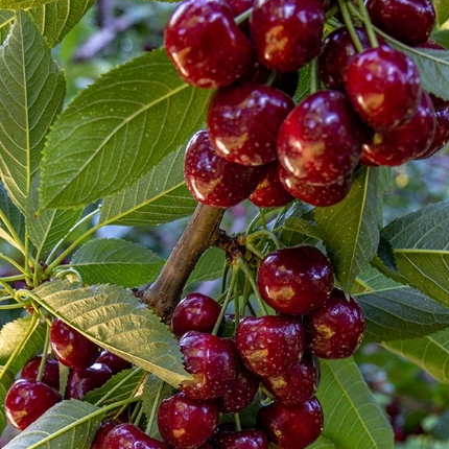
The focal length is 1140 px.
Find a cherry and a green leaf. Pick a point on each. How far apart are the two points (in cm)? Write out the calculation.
Cherry: pixel (207, 42), depth ≈ 30.7 cm
Green leaf: pixel (118, 131), depth ≈ 33.3 cm
Gap in the image plane ≈ 3.3 cm
Depth gap = 33.3 - 30.7 = 2.6 cm
Total distance = √(gap in the image plane² + depth gap²) = √(3.3² + 2.6²) = 4.2 cm
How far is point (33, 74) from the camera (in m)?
0.39
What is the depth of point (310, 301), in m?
0.36
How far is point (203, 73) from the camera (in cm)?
31.2
